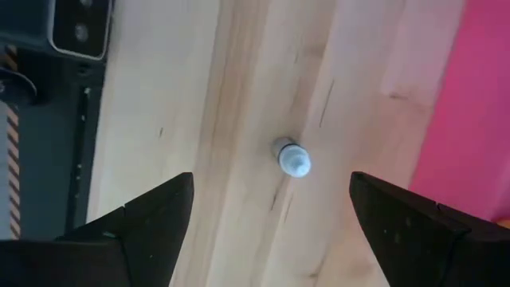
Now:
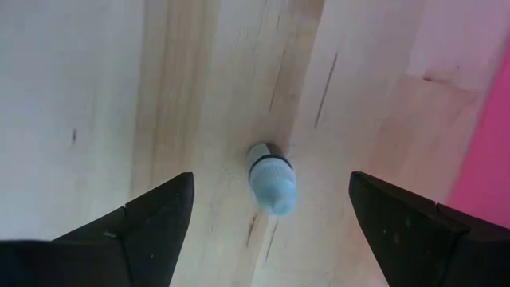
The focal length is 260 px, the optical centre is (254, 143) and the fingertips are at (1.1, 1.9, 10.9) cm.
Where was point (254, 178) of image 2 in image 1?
[282, 157]
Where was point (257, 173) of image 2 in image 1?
[285, 153]
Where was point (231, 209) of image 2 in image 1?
[261, 182]
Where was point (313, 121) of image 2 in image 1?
[318, 125]
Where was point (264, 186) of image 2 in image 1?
[289, 160]
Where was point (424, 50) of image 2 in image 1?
[391, 77]
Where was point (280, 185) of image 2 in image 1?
[300, 159]
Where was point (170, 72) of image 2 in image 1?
[226, 90]
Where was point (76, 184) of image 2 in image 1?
[158, 165]
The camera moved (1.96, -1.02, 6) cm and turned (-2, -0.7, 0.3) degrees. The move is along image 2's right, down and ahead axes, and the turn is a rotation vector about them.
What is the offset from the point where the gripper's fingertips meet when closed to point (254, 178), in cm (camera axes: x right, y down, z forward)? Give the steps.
Match in image 1: (282, 157)
Lens distortion: small
With the camera's turn undone = (282, 157) rotated by (2, 0.7, -0.3) degrees = (285, 148)
Shift in x = 285 - 254 = 31 px
Pixels from centre = 285 - 254 = 31 px
Depth = (focal length * move right - pixels from centre * move ahead) / shift = (260 * 1.96 - 31 * 6) / 31 = (509.6 - 186) / 31 = 323.6 / 31 = 10.4 cm
Right of the camera = (x - centre x) * depth / focal length = (254 - 254) * 10.4 / 260 = 0.0 cm
Down from the camera = (y - centre y) * depth / focal length = (178 - 143) * 10.4 / 260 = 1.4 cm
Offset = (right, down, depth) - fingertips = (0.0, 1.4, 10.4) - (1.1, 1.9, 10.9) = (-1.1, -0.5, -0.5) cm
Would the fingertips close on that exact spot? yes
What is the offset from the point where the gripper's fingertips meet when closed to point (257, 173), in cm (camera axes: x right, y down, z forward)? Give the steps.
Match in image 1: (285, 153)
Lens distortion: small
With the camera's turn undone = (285, 153) rotated by (2, 0.7, -0.3) degrees = (288, 144)
Shift in x = 288 - 257 = 31 px
Pixels from centre = 288 - 254 = 34 px
Depth = (focal length * move right - pixels from centre * move ahead) / shift = (260 * 1.96 - 34 * 6) / 31 = (509.6 - 204) / 31 = 305.6 / 31 = 9.9 cm
Right of the camera = (x - centre x) * depth / focal length = (257 - 254) * 9.9 / 260 = 0.1 cm
Down from the camera = (y - centre y) * depth / focal length = (173 - 143) * 9.9 / 260 = 1.1 cm
Offset = (right, down, depth) - fingertips = (0.1, 1.1, 9.9) - (1.1, 1.9, 10.9) = (-1.0, -0.8, -1.0) cm
Would the fingertips close on that exact spot? maybe
